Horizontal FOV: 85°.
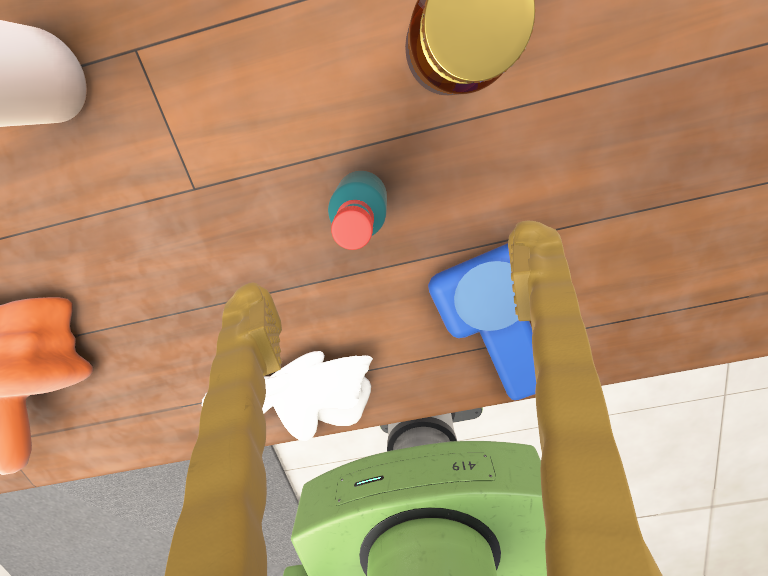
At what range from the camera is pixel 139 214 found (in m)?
0.479

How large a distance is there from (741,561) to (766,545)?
0.133 m

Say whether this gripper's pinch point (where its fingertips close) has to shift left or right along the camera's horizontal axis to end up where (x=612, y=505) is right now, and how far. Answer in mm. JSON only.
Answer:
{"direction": "right", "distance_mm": 30}

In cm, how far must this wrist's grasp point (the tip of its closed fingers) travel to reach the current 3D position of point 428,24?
19.6

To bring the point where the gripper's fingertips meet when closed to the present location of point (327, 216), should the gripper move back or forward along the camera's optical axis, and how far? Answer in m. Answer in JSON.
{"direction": "forward", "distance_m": 0.304}

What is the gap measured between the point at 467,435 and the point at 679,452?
84.3 cm

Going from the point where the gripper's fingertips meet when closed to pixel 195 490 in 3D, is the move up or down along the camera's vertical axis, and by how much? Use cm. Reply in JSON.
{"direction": "down", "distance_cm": 4.3}

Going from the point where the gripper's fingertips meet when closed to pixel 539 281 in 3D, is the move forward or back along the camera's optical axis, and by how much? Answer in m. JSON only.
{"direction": "back", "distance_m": 0.048}

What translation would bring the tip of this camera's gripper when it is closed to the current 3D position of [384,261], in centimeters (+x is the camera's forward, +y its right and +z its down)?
(32.6, -0.2, -2.8)

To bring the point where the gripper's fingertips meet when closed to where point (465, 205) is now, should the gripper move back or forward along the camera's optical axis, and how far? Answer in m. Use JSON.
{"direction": "forward", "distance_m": 0.297}

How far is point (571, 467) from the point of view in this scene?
0.215 feet

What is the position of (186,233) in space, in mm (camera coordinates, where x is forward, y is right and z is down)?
(488, -231, -64)

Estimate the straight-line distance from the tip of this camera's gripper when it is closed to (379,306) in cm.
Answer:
35.1

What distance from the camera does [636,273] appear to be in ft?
1.645

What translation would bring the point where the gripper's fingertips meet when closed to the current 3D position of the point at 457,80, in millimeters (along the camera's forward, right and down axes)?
(127, 51, -146)

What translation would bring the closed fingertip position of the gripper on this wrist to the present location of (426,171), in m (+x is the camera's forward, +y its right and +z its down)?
(0.282, 0.044, -0.124)

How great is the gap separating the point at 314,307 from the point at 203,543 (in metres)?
0.461

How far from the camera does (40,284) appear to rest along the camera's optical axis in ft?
1.696

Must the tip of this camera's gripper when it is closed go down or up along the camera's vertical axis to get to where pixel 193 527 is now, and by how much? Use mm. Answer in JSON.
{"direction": "down", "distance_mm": 45}

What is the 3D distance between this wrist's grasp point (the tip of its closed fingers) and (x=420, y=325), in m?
0.367
